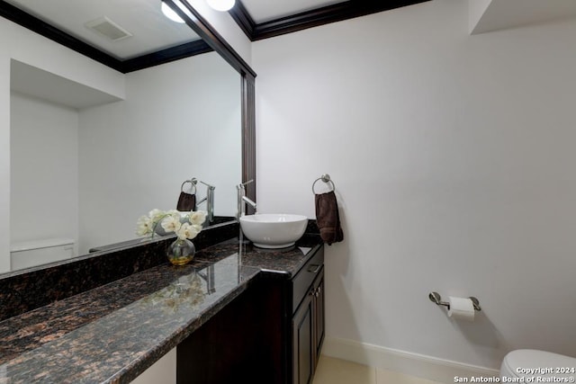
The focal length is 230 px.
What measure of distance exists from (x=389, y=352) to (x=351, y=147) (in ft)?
4.50

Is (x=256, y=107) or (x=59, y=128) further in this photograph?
(x=256, y=107)

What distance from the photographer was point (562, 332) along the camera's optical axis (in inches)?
50.9

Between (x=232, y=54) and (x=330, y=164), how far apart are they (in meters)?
0.99

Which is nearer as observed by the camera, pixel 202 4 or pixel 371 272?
pixel 202 4

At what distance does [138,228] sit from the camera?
1.04m

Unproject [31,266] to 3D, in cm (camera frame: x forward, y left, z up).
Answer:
(70, 76, -22)

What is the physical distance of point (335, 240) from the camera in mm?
1558

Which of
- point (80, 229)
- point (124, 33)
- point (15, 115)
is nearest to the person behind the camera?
point (15, 115)

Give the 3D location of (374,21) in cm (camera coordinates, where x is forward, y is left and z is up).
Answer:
(156, -58, 114)

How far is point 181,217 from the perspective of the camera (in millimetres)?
1199

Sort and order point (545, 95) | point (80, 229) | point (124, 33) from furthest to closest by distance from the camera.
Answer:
point (545, 95) → point (124, 33) → point (80, 229)

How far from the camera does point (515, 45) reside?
52.0 inches

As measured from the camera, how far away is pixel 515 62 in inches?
52.1

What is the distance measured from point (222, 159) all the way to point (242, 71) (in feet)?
2.24

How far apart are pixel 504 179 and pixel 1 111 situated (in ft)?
7.02

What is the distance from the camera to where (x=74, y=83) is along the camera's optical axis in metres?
0.81

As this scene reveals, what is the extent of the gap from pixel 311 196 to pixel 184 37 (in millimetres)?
1212

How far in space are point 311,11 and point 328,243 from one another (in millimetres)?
1611

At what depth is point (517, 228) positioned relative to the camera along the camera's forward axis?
1.34 meters

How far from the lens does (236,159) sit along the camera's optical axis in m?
1.68

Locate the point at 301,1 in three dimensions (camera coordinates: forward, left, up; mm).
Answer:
(1561, -87, 1271)

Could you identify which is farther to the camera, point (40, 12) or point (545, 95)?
point (545, 95)
